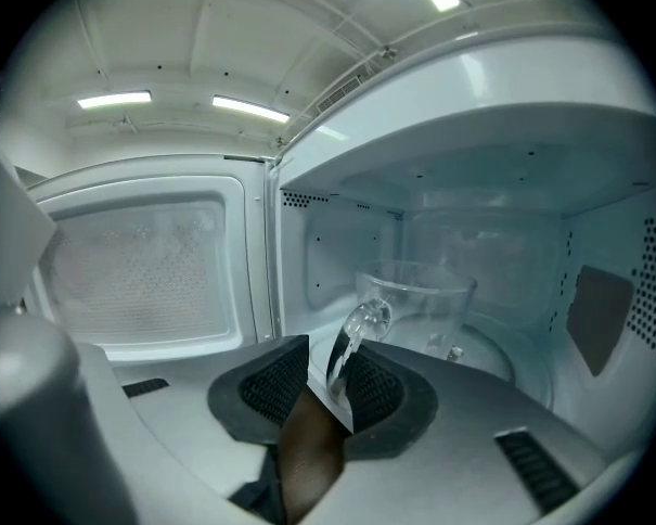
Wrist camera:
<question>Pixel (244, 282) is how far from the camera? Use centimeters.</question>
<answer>Approx. 16.1 cm.</answer>
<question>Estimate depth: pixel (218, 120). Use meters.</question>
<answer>Approx. 2.216 m.</answer>
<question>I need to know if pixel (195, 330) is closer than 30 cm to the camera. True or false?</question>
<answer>True.</answer>
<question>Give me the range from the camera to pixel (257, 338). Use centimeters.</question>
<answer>Approx. 17.8 cm.</answer>
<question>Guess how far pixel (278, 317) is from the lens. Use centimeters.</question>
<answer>Approx. 18.8 cm.</answer>
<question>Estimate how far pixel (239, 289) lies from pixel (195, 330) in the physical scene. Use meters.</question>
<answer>Approx. 0.078 m.</answer>
